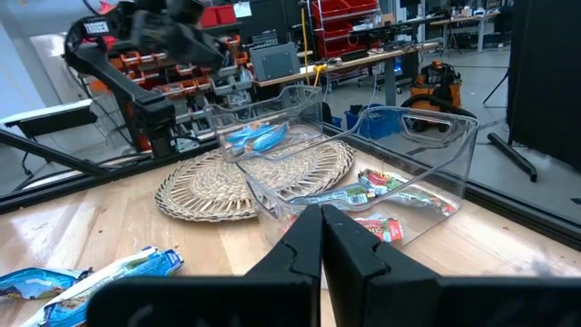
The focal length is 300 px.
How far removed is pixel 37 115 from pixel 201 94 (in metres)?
2.388

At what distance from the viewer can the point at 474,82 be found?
157.73 inches

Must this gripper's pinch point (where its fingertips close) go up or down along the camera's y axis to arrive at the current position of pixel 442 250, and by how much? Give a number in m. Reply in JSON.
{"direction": "down", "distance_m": 0.071}

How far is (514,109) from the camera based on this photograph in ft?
7.640

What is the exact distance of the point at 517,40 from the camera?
7.405ft

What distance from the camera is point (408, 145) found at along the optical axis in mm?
474

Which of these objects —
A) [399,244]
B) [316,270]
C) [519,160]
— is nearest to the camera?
[316,270]

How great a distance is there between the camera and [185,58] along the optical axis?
488mm

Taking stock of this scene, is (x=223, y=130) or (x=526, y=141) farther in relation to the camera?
(x=526, y=141)

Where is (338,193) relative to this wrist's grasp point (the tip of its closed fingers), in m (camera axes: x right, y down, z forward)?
(0.050, 0.020, 0.280)

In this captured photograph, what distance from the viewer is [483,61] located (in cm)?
505.0

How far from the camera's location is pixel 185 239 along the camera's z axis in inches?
16.11

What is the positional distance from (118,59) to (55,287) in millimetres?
2345

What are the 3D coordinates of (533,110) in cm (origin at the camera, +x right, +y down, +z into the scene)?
(178.2, -40.5, 215.1)

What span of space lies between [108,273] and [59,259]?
0.496ft

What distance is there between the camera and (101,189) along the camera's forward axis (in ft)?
2.111

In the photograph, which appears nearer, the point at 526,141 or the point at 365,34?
the point at 526,141

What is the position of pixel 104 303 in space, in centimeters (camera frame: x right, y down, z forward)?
(-2.3, 1.7, 3.6)

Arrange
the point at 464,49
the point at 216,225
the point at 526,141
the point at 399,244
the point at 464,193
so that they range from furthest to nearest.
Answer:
1. the point at 464,49
2. the point at 526,141
3. the point at 216,225
4. the point at 464,193
5. the point at 399,244

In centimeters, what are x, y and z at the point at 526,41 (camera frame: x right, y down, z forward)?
(171.8, -91.0, 213.9)

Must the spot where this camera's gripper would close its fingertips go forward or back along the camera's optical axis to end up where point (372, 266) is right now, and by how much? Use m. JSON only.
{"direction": "back", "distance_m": 0.047}

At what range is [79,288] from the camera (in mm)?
318

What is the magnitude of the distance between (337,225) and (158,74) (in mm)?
2529

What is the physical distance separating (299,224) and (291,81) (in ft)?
8.238

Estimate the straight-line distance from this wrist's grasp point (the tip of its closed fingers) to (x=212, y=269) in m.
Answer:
0.278

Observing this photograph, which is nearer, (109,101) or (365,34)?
(109,101)

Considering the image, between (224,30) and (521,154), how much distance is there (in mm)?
2454
